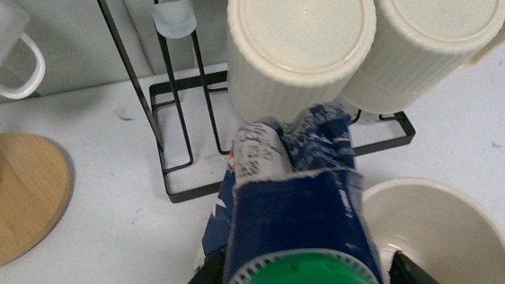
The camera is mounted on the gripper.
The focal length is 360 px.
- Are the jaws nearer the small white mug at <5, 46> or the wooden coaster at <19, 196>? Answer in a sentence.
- Given the small white mug at <5, 46> and the wooden coaster at <19, 196>, the closer one to the gripper is the small white mug.
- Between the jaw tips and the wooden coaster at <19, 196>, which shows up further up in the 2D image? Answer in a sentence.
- The wooden coaster at <19, 196> is further up in the 2D image.
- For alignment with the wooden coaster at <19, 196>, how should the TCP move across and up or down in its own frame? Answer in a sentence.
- Aligning the claw with the wooden coaster at <19, 196> in the gripper's own frame takes 20.9 cm to the left and 8.5 cm down.
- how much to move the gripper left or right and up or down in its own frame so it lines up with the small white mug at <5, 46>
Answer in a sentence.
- To center the small white mug at <5, 46> on the tool axis, the gripper moves 16.6 cm to the left and 3.2 cm up.
